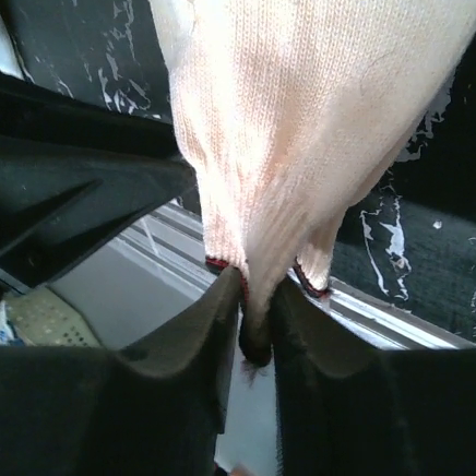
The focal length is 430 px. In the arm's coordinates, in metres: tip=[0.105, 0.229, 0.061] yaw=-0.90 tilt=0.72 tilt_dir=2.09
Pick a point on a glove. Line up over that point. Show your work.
Glove: at (317, 83)
Where the gripper would land: (335, 204)
Error right in the picture ≈ 0.004 m
Error up in the picture ≈ 0.065 m
Picture right, in the arm's axes = (cos(yaw), sin(yaw)) = (cos(-0.90), sin(-0.90)) = (0.622, -0.783)
Picture up, in the arm's axes = (-sin(yaw), cos(yaw)) = (0.783, 0.622)
Move = error right · picture right + error up · picture up = 0.004 · (0.622, -0.783) + 0.065 · (0.783, 0.622) = (0.053, 0.037) m
New position = tip + move = (0.105, 0.229) + (0.053, 0.037) = (0.158, 0.266) m
Distance to move = √(0.053² + 0.037²) = 0.065 m
Lined up to begin with (within 0.02 m)? 0.065 ≥ 0.02, so no
